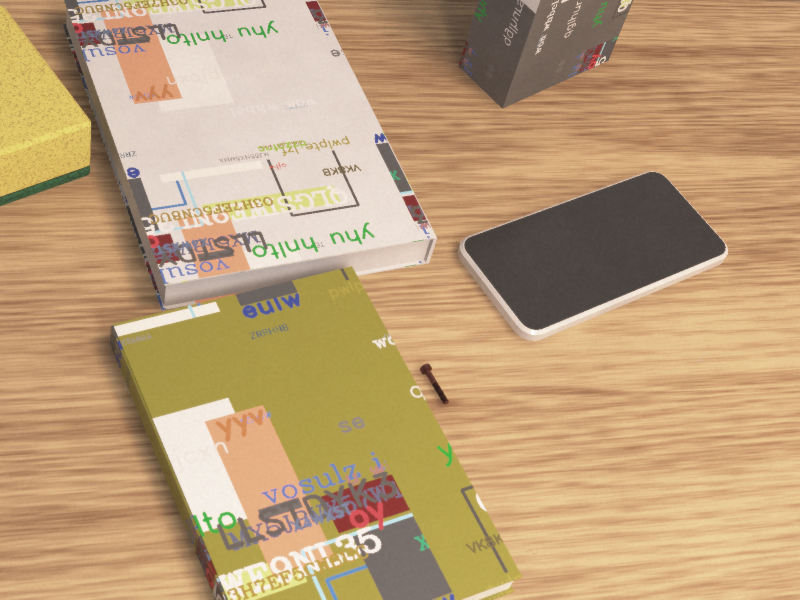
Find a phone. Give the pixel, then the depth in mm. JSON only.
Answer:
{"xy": [590, 254], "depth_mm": 723}

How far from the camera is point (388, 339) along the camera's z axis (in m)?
0.652

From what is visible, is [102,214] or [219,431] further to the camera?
[102,214]

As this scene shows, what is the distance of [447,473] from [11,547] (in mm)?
191

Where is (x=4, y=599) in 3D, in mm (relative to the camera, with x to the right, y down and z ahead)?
(-160, 121, 550)

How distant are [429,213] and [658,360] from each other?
14.4 centimetres

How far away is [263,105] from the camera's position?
72.6cm

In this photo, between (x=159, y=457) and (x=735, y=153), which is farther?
(x=735, y=153)

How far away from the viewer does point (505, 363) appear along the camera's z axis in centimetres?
67.6

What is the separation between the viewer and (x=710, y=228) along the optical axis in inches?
29.67

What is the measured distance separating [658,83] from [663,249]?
147 millimetres

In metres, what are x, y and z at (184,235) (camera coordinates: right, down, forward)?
(-0.105, -0.031, 0.659)

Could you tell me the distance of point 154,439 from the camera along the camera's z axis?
0.600 metres

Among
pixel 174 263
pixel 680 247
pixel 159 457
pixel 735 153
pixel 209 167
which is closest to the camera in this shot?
pixel 159 457

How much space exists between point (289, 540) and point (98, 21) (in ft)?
1.071

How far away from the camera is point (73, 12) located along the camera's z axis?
29.22 inches

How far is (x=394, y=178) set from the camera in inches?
28.01

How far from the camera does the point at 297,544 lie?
0.574 m

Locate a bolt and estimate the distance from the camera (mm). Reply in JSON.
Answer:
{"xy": [434, 383], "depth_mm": 655}
